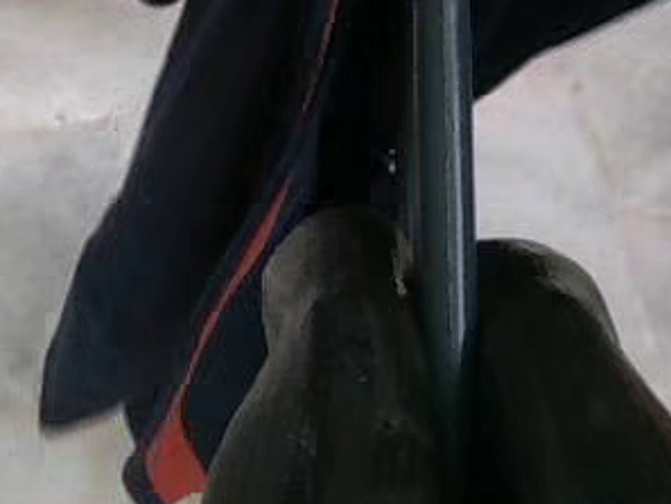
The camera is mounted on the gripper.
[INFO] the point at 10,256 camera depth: 30.7 inches
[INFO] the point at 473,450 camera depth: 2.7 inches
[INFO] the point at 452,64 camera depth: 3.0 inches
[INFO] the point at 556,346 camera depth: 2.7 inches
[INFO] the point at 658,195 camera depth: 35.7 inches
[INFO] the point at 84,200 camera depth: 31.7 inches
